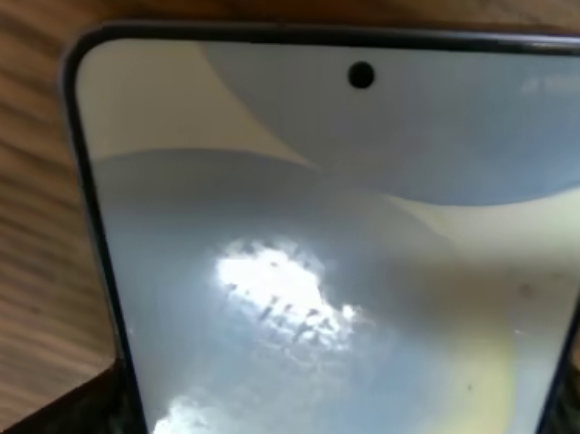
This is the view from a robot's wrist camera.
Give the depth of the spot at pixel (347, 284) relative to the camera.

It's roughly 7.6 cm from the lens.

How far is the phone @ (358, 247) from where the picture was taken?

7.3 cm.

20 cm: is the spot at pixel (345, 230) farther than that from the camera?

No.

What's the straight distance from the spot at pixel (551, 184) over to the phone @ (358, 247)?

Roughly 2.9 cm in a straight line.

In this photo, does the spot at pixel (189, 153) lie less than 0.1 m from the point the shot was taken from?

Yes.

